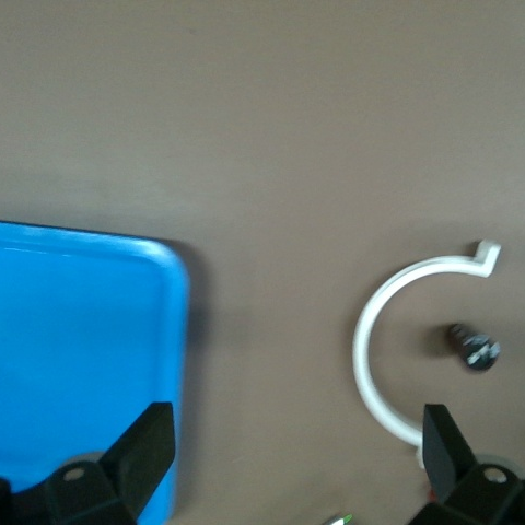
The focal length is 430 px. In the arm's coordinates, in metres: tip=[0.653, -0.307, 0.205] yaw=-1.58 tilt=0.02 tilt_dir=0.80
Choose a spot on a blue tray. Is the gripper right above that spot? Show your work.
Blue tray: at (79, 311)
Spot straight below the gripper: (316, 319)
Gap right in the picture: about -0.211 m
Gap up in the picture: about 0.011 m
Picture right, in the arm's axes = (cos(yaw), sin(yaw)) = (cos(-1.58), sin(-1.58)) = (-0.009, -1.000)
Picture up, in the arm's axes = (-sin(yaw), cos(yaw)) = (1.000, -0.009)
Move = gap right * picture right + gap up * picture up = -0.211 * (-0.009, -1.000) + 0.011 * (1.000, -0.009) = (0.013, 0.211) m
Goal = tip + move = (0.653, -0.307) + (0.013, 0.211) = (0.666, -0.096) m
Length of the move = sqrt(0.013^2 + 0.211^2) = 0.211 m
Lined up (within 0.02 m)? 0.211 >= 0.02, so no
